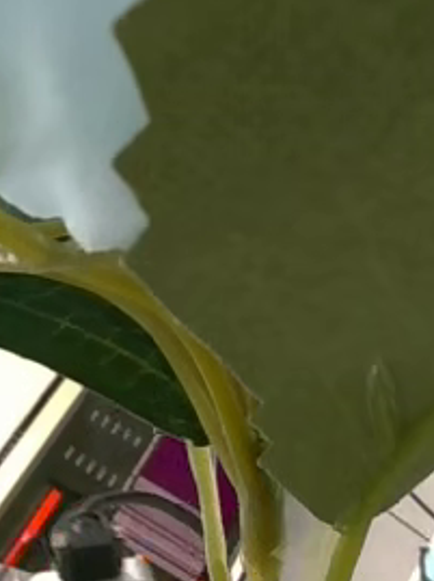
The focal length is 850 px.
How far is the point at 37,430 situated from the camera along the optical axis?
6.631 feet

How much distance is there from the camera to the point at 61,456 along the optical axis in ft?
6.56

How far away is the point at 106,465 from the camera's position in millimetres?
2019

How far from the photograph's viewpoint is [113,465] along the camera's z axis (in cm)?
202.4
